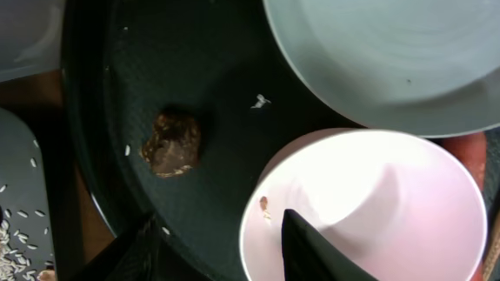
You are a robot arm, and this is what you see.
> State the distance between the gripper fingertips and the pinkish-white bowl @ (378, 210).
around 12.9 cm
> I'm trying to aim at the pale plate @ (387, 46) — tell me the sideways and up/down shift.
right 9.6 cm and up 4.2 cm
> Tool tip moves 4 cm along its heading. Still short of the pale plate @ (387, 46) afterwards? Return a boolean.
true
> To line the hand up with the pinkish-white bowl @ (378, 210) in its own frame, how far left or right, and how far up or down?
right 9.9 cm and down 5.4 cm
